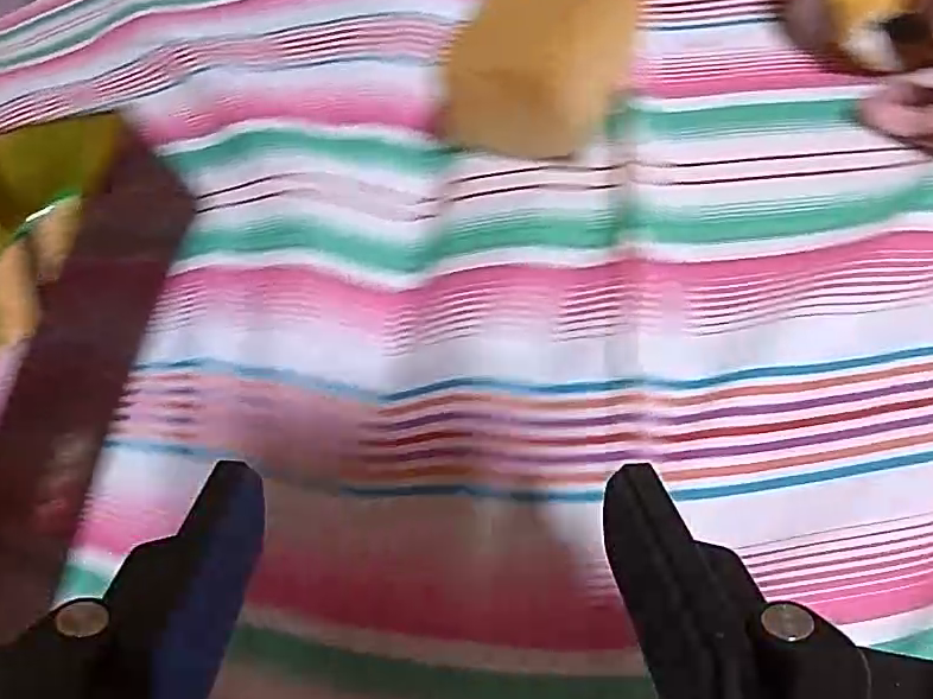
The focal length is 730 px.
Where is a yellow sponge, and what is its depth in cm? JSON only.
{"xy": [537, 71], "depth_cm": 21.0}
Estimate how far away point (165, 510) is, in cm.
21.2
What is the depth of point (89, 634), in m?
0.069
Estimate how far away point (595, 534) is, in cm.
16.9
